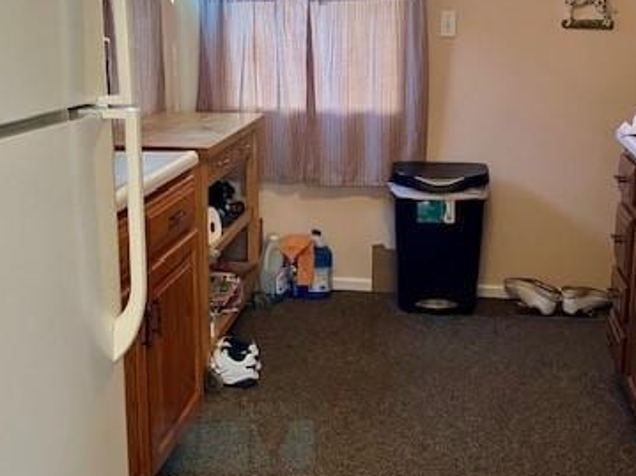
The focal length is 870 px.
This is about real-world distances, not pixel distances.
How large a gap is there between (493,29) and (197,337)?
2.03 metres

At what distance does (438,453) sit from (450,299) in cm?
126

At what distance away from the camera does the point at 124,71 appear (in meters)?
1.38

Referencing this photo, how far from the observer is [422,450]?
273 cm

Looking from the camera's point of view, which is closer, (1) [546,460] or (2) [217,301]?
(1) [546,460]

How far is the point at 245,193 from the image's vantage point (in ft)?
12.6

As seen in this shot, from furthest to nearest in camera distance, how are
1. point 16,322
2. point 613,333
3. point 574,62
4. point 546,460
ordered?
point 574,62
point 613,333
point 546,460
point 16,322

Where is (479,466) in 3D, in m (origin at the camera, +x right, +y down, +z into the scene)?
(0.47, 0.67, 2.65)

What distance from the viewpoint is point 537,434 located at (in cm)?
284

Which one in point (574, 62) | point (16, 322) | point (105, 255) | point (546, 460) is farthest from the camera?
point (574, 62)

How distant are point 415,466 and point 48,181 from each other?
5.86ft

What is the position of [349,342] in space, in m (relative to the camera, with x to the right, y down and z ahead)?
(0.13, 0.42, 3.57)

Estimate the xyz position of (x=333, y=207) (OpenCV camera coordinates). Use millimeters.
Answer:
(74, -146, 4194)

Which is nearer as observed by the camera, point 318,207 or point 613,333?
point 613,333

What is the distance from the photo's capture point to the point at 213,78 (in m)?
3.98

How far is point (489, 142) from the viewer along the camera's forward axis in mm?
3971

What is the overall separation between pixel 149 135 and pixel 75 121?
77.7 inches

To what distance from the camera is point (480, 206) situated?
3771 millimetres

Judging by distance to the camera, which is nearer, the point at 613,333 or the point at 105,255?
the point at 105,255

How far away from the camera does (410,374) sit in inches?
129

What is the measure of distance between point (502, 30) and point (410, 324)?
1.34m

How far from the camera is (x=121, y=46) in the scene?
1.39m

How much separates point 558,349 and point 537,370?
0.82ft
